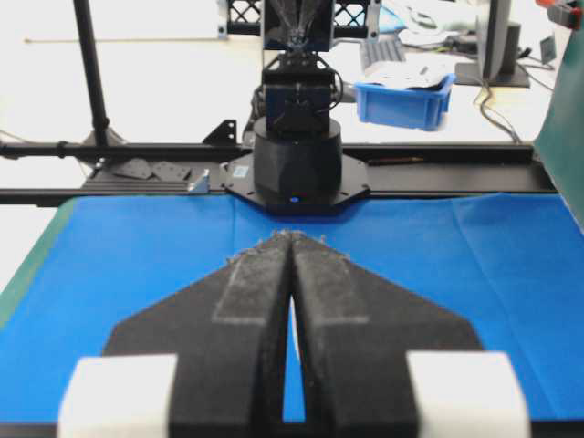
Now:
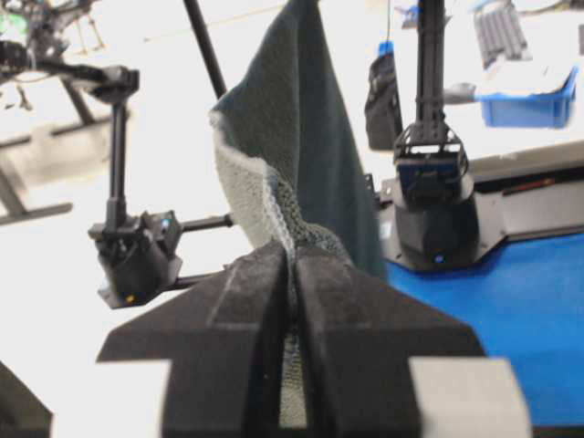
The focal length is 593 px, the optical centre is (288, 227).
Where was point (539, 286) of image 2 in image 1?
[398, 236]
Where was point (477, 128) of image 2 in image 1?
[352, 123]
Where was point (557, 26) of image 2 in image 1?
[435, 62]
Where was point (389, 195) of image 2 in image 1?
[250, 144]
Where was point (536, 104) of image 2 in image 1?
[411, 102]
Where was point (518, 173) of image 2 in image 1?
[388, 147]
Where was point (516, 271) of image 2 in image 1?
[375, 223]
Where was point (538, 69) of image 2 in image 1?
[416, 69]
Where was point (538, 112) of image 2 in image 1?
[412, 111]
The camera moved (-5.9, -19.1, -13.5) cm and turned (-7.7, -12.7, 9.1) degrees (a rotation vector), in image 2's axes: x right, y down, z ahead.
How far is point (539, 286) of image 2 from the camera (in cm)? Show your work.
In image 1: (398, 236)
Lens distortion: small
Without the rotation = (398, 236) rotated by (7.7, 12.7, -9.1) degrees = (537, 124)
Disparity in y = 124 - 286 = -162 px
Pixels from centre = 124 - 227 = -103 px
Depth = (focal length * move down - pixels from centre * move ahead) / disparity = (593 * (-19.1) - (-103) * (-13.5)) / (-162) = (-11326.3 - 1390.5) / (-162) = -12716.8 / (-162) = 78.5 cm
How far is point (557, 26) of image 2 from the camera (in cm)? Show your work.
In image 1: (435, 62)
Lens distortion: small
Without the rotation = (435, 62) rotated by (7.7, 12.7, -9.1) degrees = (557, -82)
Disparity in y = -82 - 26 = -108 px
Pixels from centre = -82 - 227 = -309 px
Depth = (focal length * move down - pixels from centre * move ahead) / disparity = (593 * (-19.1) - (-309) * (-13.5)) / (-108) = (-11326.3 - 4171.5) / (-108) = -15497.8 / (-108) = 143.5 cm
